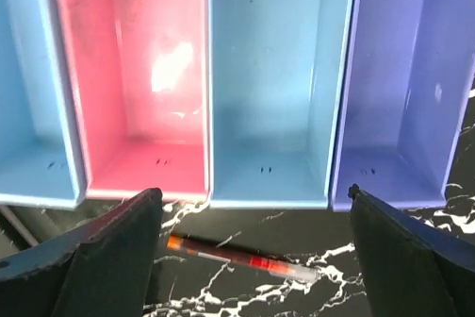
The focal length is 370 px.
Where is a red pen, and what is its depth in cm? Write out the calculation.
Pixel: (239, 258)
Opposite edges: (167, 238), (318, 276)
Span in the image = sqrt((318 - 167)^2 + (276 - 238)^2) = 156 px
Physical span ≈ 14.5 cm
Depth = focal length * physical span / span in the image = 370 * 14.5 / 156 = 34.4 cm
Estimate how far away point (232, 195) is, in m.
0.23
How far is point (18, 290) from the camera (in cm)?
6.0
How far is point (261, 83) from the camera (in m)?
0.27
